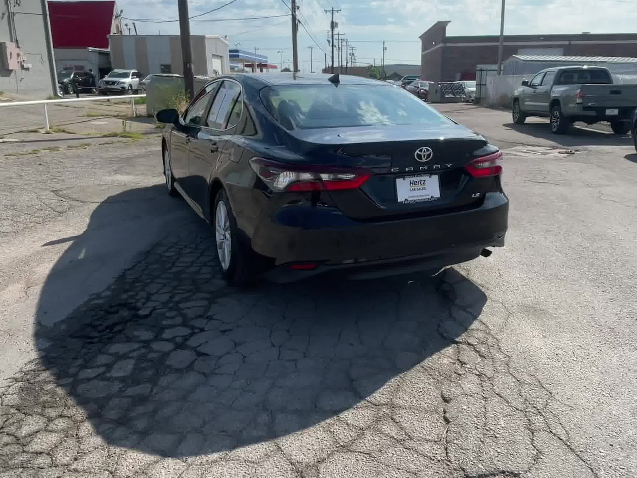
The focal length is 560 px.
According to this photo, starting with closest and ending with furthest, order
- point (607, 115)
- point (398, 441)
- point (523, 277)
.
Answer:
point (398, 441), point (523, 277), point (607, 115)

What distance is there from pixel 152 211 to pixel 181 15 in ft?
36.0

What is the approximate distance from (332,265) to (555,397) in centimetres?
135

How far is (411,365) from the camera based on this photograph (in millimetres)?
3139

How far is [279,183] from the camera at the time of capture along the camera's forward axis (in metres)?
3.32

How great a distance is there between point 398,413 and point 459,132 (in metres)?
1.88

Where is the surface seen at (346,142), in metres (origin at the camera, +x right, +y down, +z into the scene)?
(0.17, -0.58, 3.30)

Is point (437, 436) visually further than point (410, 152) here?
No

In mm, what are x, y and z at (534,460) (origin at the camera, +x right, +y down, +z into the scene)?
(902, 907, 2401)

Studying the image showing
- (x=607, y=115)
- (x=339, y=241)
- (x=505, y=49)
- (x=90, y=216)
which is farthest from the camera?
(x=505, y=49)

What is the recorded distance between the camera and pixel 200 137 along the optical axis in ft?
16.3

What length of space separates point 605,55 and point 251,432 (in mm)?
56635

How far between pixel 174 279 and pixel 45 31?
25800mm

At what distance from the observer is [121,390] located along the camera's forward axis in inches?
117

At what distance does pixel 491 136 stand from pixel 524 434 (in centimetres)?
1164

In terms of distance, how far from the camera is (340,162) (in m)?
3.24

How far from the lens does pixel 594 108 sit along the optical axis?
41.8ft

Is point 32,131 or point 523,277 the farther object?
point 32,131

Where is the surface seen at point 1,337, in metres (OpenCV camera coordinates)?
(-1.94, 0.59, 3.62)

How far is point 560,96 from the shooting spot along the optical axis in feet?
44.1

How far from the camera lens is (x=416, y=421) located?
268 cm

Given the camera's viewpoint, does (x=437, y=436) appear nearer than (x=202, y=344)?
Yes

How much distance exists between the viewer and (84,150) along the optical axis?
10.6 meters
